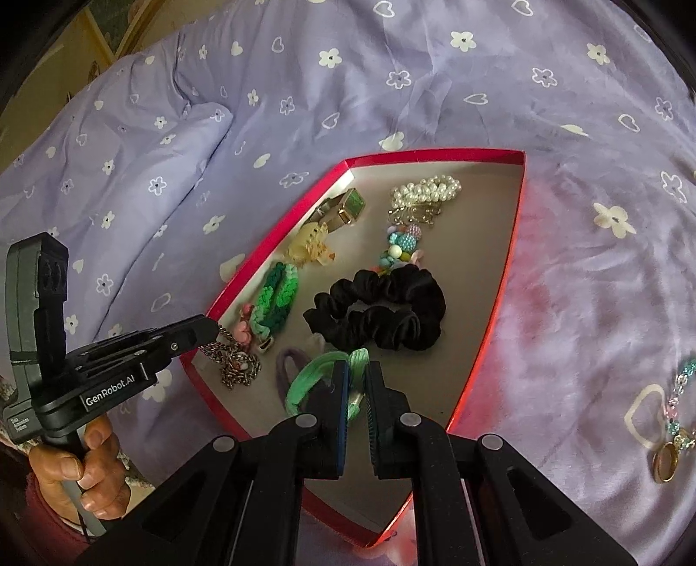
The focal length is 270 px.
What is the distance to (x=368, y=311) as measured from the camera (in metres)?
0.149

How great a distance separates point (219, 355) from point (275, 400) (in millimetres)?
73

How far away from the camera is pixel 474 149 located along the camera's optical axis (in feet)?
0.660

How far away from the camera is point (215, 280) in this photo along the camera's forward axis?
0.894ft

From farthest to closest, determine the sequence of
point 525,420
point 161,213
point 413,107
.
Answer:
1. point 161,213
2. point 413,107
3. point 525,420

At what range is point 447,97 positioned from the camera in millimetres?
292

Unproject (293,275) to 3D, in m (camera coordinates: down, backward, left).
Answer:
(-0.020, -0.225, 0.051)

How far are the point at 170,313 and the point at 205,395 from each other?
0.562 ft

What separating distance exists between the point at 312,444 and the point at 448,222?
0.182 meters

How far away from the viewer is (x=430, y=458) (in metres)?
0.061

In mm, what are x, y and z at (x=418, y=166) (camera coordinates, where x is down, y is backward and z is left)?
(-139, -250, -68)

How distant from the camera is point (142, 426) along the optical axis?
174 mm

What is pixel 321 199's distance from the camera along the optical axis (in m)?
0.284

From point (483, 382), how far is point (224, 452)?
0.117 m

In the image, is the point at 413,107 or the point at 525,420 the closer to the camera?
the point at 525,420

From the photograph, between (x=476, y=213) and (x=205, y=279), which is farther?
(x=205, y=279)

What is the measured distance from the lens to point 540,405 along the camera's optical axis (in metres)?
0.099
